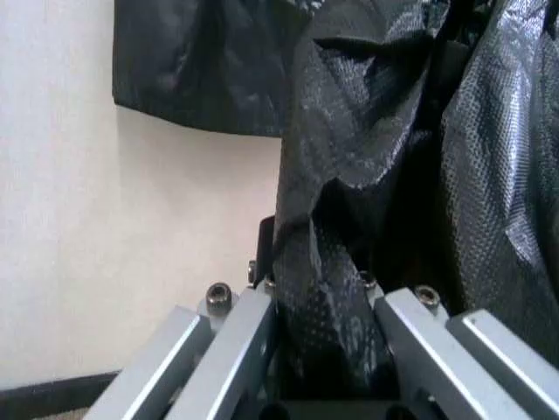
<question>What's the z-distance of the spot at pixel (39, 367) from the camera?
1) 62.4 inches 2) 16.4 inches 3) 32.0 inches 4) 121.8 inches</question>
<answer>2</answer>
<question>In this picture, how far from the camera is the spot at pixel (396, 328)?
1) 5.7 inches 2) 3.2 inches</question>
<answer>2</answer>
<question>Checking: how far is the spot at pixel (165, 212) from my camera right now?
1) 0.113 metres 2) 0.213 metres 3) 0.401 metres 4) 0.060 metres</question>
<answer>3</answer>
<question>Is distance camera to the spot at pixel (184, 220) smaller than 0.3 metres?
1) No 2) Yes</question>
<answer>1</answer>
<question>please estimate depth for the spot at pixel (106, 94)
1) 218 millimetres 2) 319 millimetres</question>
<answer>2</answer>
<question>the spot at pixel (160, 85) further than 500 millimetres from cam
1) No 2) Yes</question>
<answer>1</answer>
